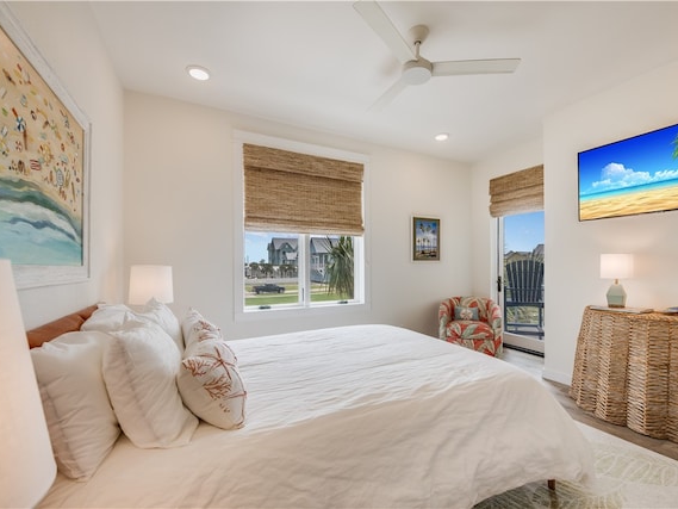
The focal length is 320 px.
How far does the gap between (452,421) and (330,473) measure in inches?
22.8

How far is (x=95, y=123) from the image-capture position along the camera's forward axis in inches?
83.9

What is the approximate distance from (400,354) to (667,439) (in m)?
2.06

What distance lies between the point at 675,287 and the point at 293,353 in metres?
3.02

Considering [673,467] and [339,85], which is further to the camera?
[339,85]

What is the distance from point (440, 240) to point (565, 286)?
67.7 inches

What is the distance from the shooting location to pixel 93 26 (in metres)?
2.10

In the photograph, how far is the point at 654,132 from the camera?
246 cm

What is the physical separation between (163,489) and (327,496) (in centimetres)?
53

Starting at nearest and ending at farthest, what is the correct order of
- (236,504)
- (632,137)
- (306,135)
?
(236,504) → (632,137) → (306,135)

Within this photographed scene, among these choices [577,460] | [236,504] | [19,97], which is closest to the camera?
[236,504]

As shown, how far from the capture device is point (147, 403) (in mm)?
1074

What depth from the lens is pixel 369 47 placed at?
2261mm

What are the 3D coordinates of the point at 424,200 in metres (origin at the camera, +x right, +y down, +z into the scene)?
(1.23, -0.76, 4.44)

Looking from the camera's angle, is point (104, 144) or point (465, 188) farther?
point (465, 188)

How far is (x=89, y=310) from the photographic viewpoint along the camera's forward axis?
1.79m

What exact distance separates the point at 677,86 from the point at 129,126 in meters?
4.56

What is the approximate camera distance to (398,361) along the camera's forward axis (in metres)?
1.87

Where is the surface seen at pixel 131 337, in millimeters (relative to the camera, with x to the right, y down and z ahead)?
(-699, 283, 1113)

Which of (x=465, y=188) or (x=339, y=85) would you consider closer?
(x=339, y=85)

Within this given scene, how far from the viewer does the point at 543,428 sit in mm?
1505

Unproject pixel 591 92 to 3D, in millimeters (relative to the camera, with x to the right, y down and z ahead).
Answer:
(2354, -1506, 2832)

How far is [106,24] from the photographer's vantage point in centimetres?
216
